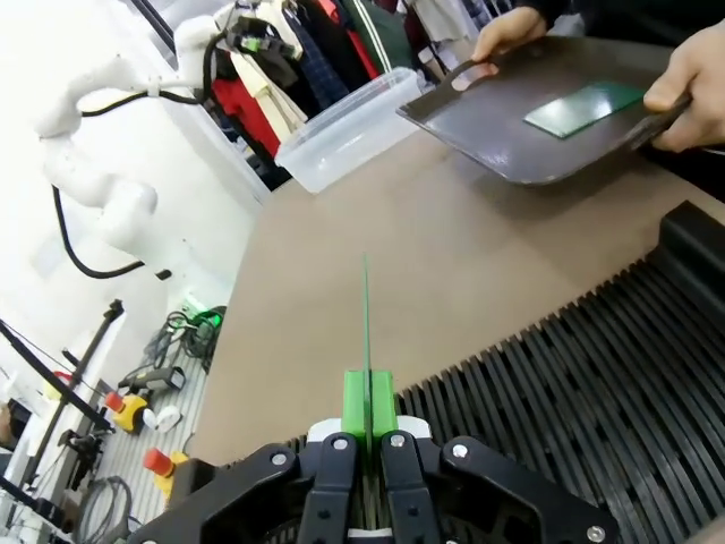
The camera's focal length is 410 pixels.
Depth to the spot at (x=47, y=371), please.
The depth is 63.0 cm.
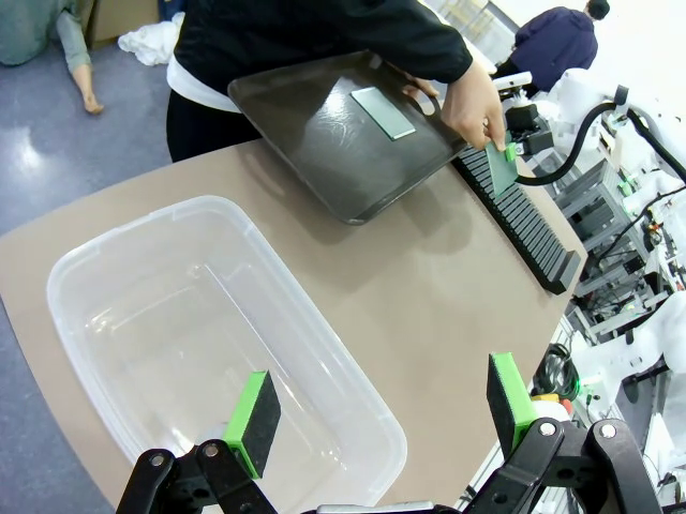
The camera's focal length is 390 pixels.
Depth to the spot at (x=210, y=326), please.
The depth is 45.1 cm.
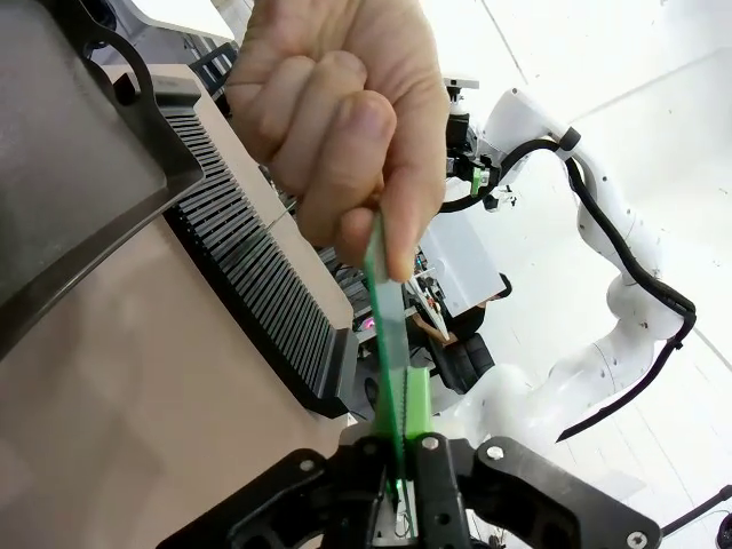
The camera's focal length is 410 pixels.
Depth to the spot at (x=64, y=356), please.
The depth is 28.4 cm.
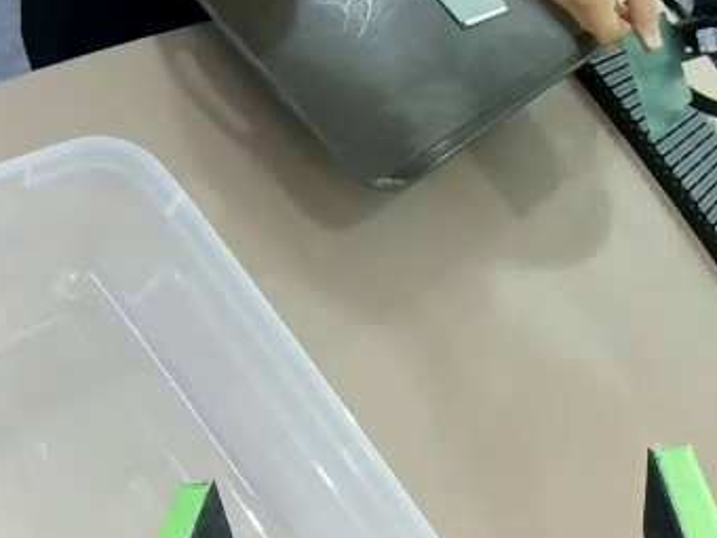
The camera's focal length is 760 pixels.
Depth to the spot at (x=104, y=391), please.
The depth is 45.2 cm.
